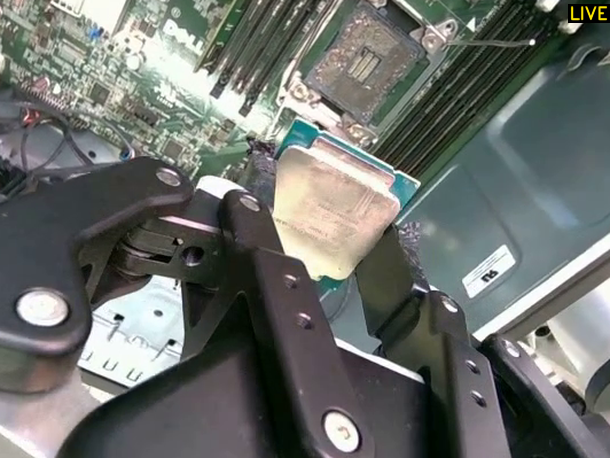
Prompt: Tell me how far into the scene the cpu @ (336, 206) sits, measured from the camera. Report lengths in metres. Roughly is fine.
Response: 0.14 metres.

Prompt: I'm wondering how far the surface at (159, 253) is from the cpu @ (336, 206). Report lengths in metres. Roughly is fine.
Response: 0.06 metres.

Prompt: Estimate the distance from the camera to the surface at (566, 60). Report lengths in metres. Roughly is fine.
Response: 0.28 metres.

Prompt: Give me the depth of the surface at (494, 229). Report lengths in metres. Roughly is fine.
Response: 0.25 metres.

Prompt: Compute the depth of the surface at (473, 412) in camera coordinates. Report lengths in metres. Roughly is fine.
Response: 0.08 metres.

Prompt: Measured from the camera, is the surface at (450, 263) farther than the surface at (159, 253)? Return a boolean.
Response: True

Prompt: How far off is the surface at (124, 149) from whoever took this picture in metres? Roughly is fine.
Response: 0.31 metres.

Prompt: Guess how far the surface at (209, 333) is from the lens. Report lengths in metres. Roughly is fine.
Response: 0.09 metres.

